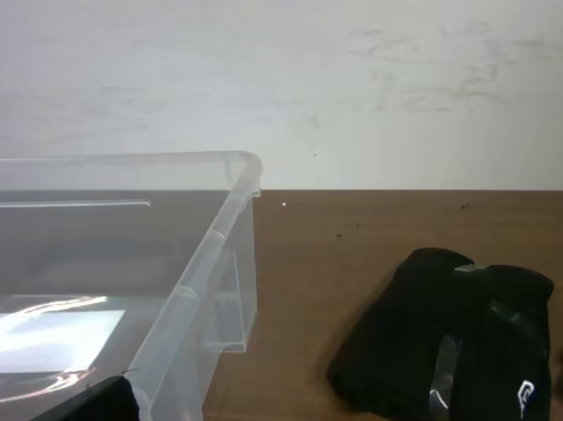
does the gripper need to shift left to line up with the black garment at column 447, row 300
no
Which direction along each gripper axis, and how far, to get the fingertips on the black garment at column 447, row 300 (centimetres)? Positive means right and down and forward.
[7.4, 9.9, 19.7]
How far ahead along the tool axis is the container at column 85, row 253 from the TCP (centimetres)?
27.7
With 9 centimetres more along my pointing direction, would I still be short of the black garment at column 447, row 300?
yes
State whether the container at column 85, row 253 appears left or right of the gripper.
left
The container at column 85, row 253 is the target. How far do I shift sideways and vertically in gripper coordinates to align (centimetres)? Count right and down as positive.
[-23.4, 10.2]
